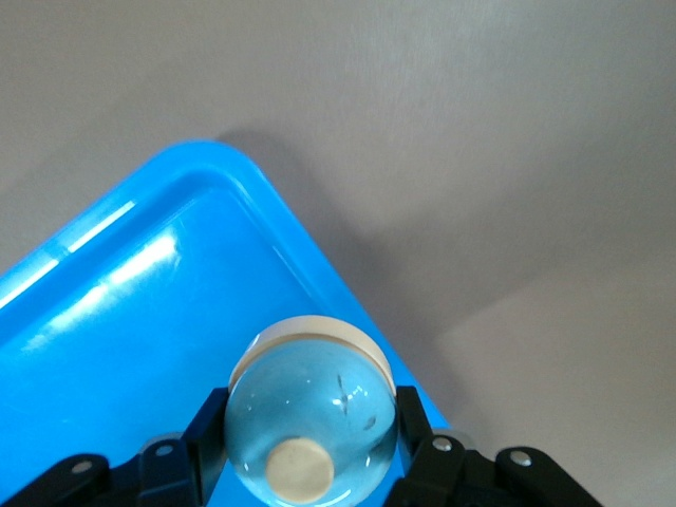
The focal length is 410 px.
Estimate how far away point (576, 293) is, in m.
0.239
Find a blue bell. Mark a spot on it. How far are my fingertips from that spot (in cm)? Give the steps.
Where the fingertips would meet: at (313, 404), depth ≈ 16.4 cm
Blue bell: at (312, 416), depth ≈ 12.0 cm
Ahead = object depth − fingertip depth = 12.0 − 16.4 = -4.4 cm
Right of the fingertips ≈ 0.2 cm
Down from the fingertips ≈ -1.2 cm
Straight-line distance = √(ahead² + right² + down²) = √((-4.4)² + 0.2² + (-1.2)²) = 4.6 cm
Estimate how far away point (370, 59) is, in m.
0.210
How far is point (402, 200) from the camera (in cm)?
22.5
